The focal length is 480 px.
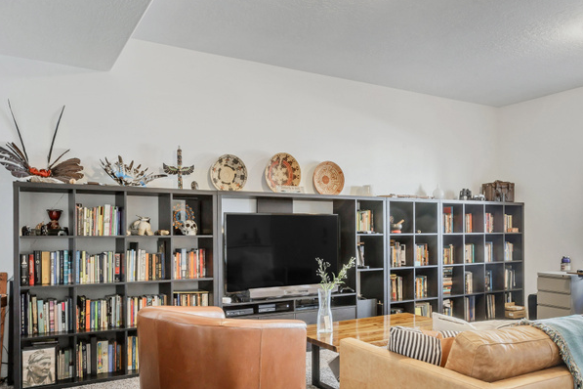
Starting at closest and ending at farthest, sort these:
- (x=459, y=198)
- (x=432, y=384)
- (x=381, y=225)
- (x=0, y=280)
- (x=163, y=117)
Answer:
(x=432, y=384)
(x=0, y=280)
(x=163, y=117)
(x=381, y=225)
(x=459, y=198)

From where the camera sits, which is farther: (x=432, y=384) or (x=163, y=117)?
(x=163, y=117)

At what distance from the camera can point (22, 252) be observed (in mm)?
3537

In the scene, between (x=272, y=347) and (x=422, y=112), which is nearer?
(x=272, y=347)

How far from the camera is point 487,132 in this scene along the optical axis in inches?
251

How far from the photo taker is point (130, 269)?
3.72m

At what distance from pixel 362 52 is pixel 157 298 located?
110 inches

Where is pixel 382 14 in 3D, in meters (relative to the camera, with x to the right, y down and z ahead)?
(0.67, -1.33, 3.66)

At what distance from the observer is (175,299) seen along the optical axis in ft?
12.9

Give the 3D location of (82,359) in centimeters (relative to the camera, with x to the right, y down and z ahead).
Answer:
(-157, 124, 353)

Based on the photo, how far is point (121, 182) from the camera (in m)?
3.78

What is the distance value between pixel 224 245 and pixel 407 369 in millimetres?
2616

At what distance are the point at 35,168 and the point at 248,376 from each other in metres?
2.38

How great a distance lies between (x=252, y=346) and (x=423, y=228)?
3.71 metres

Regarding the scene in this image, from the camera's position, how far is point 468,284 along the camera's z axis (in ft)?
18.3

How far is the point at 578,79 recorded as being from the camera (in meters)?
5.26

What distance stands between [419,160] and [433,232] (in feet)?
2.96

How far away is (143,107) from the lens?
4.15 m

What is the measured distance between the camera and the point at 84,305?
3.54 meters

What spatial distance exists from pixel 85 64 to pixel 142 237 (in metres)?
1.42

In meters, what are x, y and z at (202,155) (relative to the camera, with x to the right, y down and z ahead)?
(-0.80, -0.34, 4.37)

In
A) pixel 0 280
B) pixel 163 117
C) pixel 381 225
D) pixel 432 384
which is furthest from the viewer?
pixel 381 225

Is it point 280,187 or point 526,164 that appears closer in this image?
point 280,187
